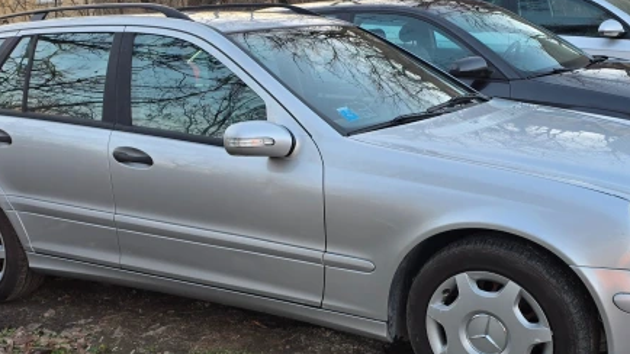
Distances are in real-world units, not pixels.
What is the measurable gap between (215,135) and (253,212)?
41 cm

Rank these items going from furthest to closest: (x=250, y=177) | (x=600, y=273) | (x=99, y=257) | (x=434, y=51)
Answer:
(x=434, y=51), (x=99, y=257), (x=250, y=177), (x=600, y=273)

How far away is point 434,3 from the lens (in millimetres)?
6379

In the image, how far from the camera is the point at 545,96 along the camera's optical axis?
536 cm

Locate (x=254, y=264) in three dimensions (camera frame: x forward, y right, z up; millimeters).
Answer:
(3520, -272, -397)

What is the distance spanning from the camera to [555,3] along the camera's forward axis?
7.72m

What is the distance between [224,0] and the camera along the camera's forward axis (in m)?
15.1

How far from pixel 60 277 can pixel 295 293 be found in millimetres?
1986

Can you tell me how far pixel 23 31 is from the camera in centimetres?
447

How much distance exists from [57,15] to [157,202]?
2.43 metres

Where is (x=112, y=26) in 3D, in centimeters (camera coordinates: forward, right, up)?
(409, -104, 77)

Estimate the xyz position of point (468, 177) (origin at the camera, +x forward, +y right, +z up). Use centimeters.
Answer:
(302, 59, 0)

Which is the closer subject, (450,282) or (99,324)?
(450,282)

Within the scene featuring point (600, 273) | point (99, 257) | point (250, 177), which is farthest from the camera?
point (99, 257)

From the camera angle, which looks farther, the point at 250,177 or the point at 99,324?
the point at 99,324

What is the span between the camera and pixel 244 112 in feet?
11.7

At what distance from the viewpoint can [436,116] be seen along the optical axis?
12.2 ft

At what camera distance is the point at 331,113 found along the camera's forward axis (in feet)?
11.4

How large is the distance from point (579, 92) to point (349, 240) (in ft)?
9.10

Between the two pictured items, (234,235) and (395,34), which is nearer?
(234,235)

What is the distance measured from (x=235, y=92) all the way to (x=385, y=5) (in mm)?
3010

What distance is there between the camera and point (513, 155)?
10.2 ft

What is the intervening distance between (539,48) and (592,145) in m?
2.98
